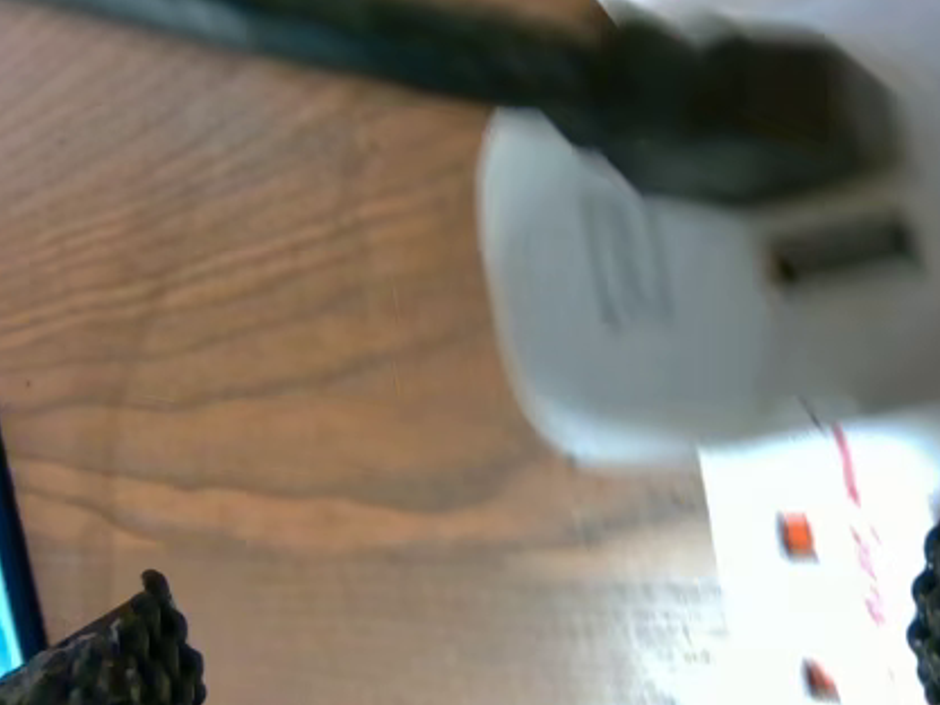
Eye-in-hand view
distance from fingertips to the white adapter located at (708, 324), in centimeters? No need to be exact. Spell it out.
Answer:
Five centimetres
